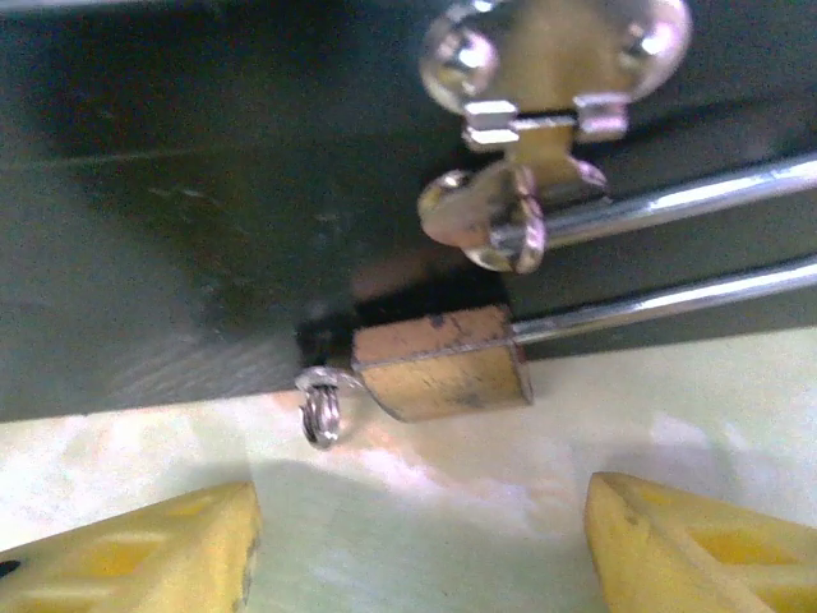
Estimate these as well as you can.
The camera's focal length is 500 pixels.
Prompt: How far are the pincers' tips from the brass padlock seen at (441,368)? (in meters)
Response: 0.028

